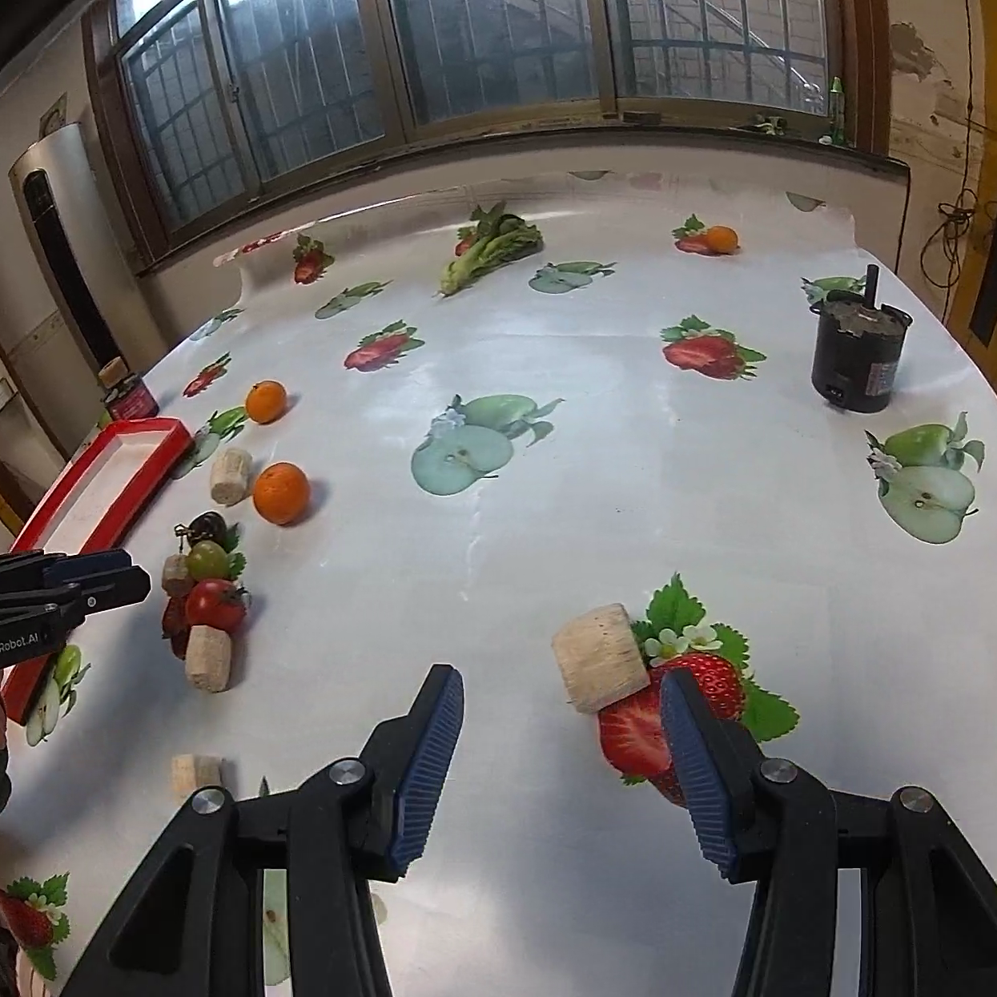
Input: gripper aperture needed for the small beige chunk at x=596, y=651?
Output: 0.027 metres
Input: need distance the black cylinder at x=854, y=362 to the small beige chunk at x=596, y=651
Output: 0.237 metres
